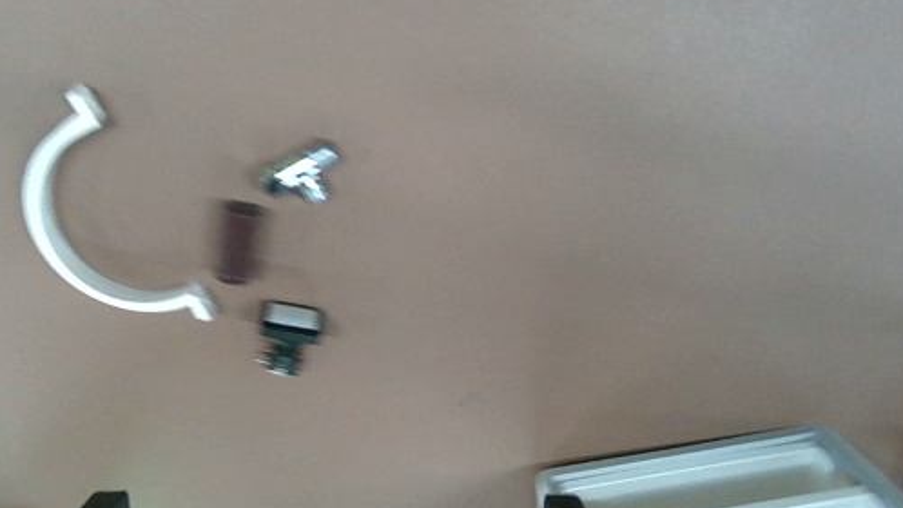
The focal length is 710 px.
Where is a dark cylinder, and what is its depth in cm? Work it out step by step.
Location: (240, 225)
Endpoints: (233, 284), (244, 201)
Apparent size = sqrt((244 - 233)**2 + (284 - 201)**2) = 84 px
Physical size ~ 6.6 cm
Distance from the camera = focal length * physical size / apparent size = 710 * 6.6 / 84 = 55.8 cm
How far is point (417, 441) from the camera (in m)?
0.66
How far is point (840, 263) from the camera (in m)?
0.61
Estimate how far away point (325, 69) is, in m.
0.52
